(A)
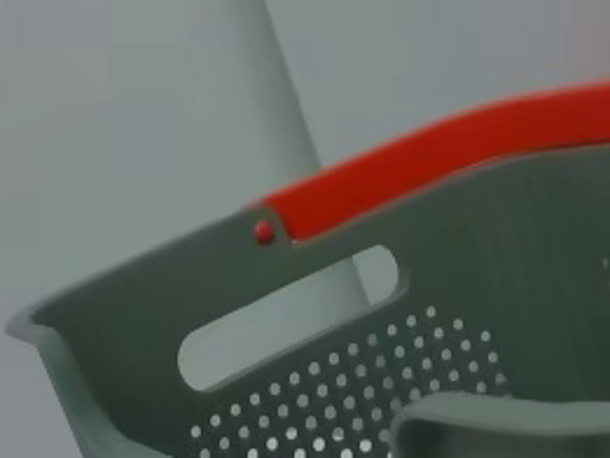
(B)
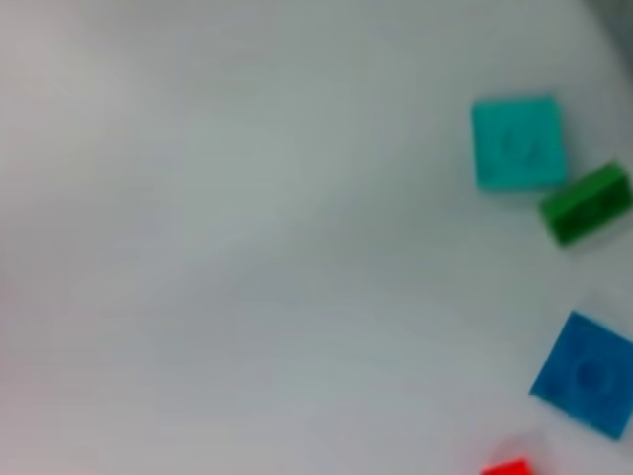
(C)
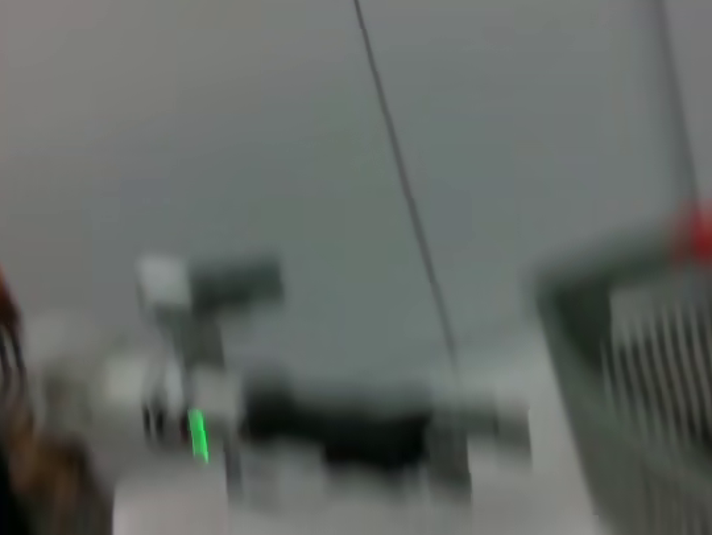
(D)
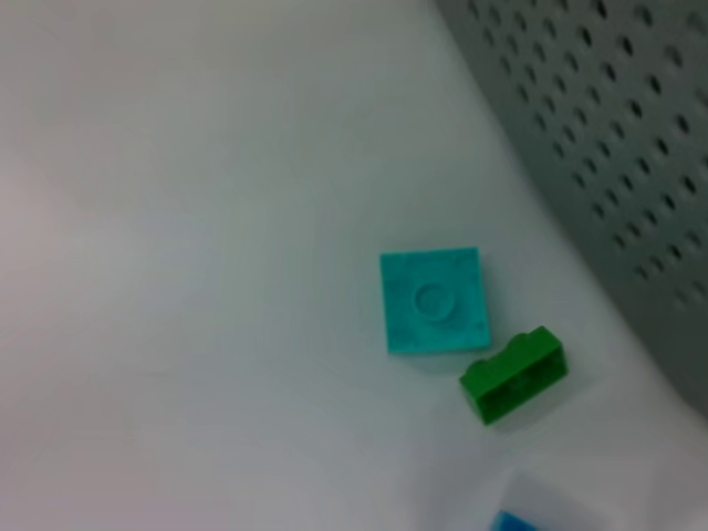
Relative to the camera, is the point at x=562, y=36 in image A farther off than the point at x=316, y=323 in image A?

No.

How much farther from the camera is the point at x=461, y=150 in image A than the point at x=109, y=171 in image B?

11.5 inches.

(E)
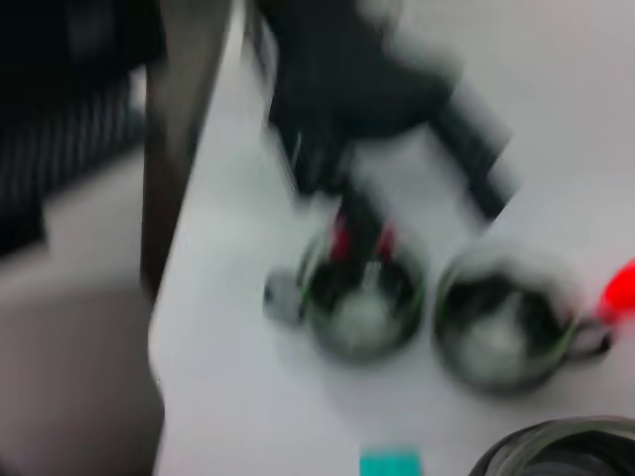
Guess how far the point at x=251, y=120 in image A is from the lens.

Roughly 36.6 inches.

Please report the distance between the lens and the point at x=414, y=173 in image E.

Roughly 19.5 inches.

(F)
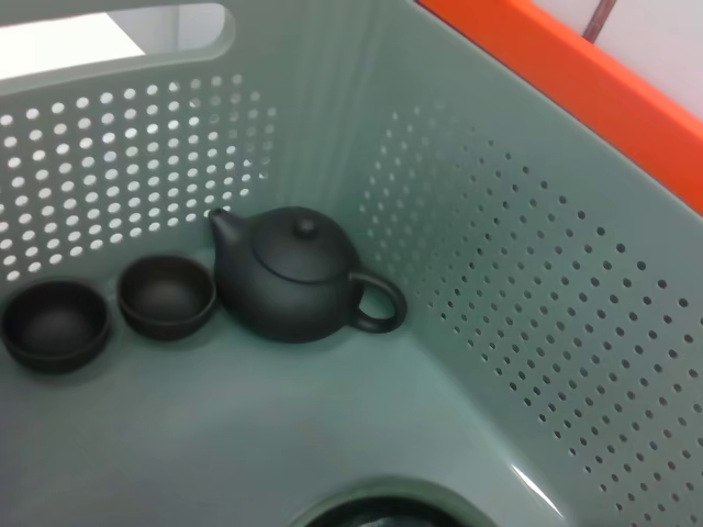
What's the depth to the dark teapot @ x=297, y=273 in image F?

Roughly 13.2 inches.

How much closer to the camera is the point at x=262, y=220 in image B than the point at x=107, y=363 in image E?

16.0 inches.

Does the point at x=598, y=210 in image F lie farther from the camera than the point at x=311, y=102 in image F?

No.

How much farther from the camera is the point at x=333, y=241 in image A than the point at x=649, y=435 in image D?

15.7 inches.

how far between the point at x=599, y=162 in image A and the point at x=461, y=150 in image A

Roughly 2.6 inches.

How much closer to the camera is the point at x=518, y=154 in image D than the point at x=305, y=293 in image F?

4.0 inches.

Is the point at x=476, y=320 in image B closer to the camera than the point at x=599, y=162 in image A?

Yes.

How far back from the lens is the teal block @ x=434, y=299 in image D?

Roughly 8.4 inches.

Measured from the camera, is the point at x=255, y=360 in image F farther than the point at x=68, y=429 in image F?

Yes.

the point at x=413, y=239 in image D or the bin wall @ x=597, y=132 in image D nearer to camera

The bin wall @ x=597, y=132 in image D.

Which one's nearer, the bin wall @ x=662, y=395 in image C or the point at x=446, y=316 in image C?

The bin wall @ x=662, y=395 in image C.

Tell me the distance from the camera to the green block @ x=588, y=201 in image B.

Roughly 11.4 inches.

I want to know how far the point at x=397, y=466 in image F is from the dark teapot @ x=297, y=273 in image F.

Roughly 4.2 inches.

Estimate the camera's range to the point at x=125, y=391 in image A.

Roughly 21.9 inches.

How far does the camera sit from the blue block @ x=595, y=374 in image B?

Roughly 10.9 inches.

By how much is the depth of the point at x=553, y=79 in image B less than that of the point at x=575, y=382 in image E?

2.0 inches.

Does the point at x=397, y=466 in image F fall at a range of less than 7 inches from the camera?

No.

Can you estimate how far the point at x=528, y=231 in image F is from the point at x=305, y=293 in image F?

Roughly 4.5 inches.

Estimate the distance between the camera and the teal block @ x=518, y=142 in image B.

Roughly 11.9 inches.

